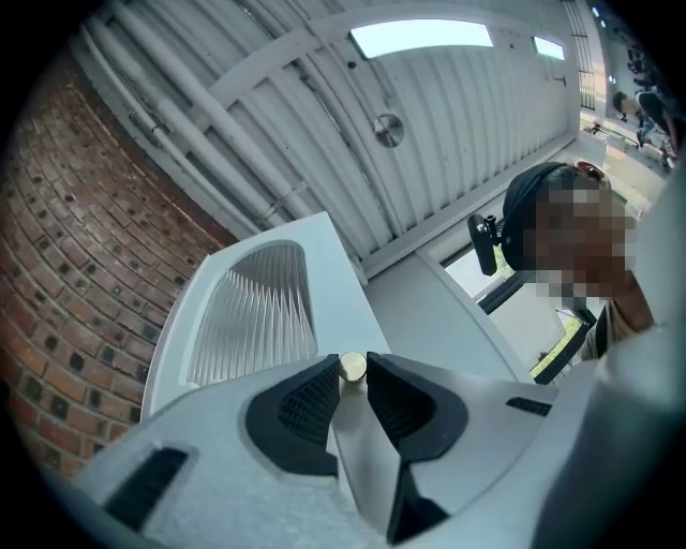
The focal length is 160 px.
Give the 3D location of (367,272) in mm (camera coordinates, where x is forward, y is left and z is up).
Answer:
(1617, -199, 15)

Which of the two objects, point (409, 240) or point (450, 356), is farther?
point (409, 240)

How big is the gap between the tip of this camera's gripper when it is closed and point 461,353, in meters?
1.260

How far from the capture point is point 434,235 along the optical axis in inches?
59.89

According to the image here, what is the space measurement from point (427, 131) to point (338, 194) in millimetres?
966

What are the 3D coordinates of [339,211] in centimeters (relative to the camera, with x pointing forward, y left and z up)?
(134.5, 7.0, 54.2)

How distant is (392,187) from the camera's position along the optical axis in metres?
1.317

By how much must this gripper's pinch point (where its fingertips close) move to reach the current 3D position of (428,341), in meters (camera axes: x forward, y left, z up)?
(0.999, -0.607, -0.459)

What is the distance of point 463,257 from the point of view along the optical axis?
5.401 feet

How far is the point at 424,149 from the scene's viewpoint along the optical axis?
113.3 cm

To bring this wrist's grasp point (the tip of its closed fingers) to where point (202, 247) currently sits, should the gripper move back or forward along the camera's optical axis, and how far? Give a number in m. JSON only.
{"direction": "forward", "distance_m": 0.503}

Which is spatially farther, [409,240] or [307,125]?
[409,240]

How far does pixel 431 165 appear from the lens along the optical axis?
1243mm

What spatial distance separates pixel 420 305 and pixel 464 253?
932 mm

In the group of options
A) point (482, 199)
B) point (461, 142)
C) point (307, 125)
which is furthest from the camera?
point (482, 199)

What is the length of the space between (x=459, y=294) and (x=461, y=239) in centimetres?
71.9

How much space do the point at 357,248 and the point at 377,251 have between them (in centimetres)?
22.6

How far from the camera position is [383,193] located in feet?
4.349

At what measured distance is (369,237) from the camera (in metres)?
1.614

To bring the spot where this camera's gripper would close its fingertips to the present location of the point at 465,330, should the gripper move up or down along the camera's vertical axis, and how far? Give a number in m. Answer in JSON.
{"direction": "down", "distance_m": 0.364}

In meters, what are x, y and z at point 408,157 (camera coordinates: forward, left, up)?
(1.163, -0.527, 1.007)

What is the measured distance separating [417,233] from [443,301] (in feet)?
2.419

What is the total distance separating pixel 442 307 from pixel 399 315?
36.3 cm

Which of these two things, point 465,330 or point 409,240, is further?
point 409,240

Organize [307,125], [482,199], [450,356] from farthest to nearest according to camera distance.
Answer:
[482,199], [450,356], [307,125]

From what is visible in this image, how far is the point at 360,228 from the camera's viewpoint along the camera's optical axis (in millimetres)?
1521

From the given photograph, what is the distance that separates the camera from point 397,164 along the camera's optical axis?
1190 mm
